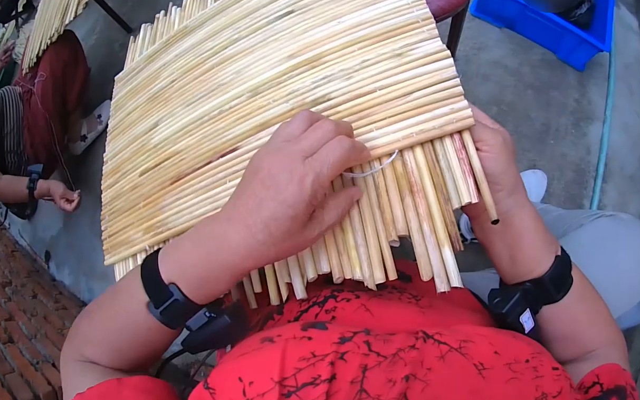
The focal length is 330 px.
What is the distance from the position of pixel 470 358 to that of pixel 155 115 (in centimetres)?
46.0

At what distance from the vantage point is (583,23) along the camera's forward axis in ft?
2.061

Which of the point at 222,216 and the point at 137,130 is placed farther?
the point at 137,130

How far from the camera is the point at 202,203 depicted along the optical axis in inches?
13.22

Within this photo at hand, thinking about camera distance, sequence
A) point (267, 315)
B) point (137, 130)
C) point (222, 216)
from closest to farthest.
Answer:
point (222, 216) < point (267, 315) < point (137, 130)

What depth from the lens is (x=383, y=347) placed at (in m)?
0.205

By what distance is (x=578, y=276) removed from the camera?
23.2 centimetres

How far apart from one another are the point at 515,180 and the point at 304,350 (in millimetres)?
218

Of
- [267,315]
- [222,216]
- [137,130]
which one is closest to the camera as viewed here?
[222,216]

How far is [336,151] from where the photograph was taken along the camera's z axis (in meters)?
0.216

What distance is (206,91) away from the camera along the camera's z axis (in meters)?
0.370

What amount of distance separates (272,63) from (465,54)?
2.256 ft

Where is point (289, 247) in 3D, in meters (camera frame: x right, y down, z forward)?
(-0.022, 0.034, 0.230)

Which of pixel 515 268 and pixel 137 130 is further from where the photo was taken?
pixel 137 130

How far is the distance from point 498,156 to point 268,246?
0.635 feet

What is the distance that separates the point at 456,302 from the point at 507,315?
0.225 feet

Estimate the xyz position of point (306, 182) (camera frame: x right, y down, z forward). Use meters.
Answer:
(-0.009, -0.011, 0.209)

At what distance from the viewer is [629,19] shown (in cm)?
64.0

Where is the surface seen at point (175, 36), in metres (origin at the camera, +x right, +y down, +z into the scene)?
(-0.241, -0.250, 0.429)

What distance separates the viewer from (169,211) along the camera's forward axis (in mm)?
352

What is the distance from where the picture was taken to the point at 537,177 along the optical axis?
0.666 metres

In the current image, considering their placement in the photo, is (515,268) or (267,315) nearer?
(515,268)

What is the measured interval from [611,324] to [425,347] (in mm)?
215
